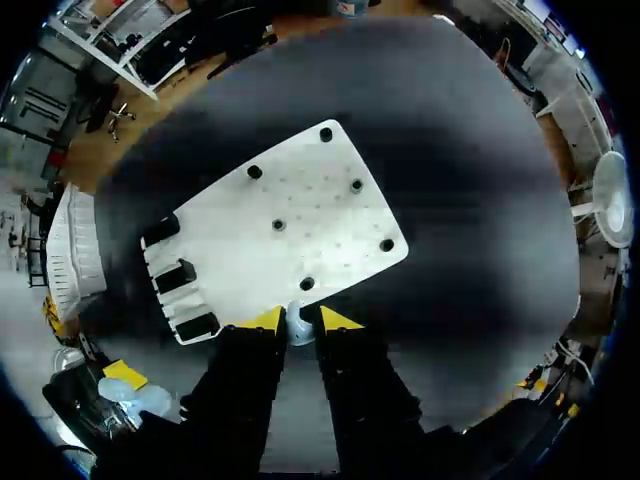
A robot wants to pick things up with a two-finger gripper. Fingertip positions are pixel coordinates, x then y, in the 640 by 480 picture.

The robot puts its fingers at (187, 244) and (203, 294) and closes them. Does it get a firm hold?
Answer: Yes

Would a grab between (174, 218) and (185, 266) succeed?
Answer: No

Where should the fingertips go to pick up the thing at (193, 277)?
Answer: [[193, 246], [198, 291]]

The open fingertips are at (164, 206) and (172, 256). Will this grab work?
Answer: Yes

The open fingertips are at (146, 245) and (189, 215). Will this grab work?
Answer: Yes

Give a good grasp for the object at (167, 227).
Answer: [[161, 216], [169, 247]]

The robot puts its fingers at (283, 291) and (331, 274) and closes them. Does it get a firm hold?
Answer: Yes

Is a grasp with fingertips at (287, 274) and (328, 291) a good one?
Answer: Yes

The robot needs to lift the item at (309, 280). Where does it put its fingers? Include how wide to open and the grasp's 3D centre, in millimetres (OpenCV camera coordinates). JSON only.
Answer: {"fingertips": [[293, 272], [322, 293]], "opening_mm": 33, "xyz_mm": [0, 47, 193]}

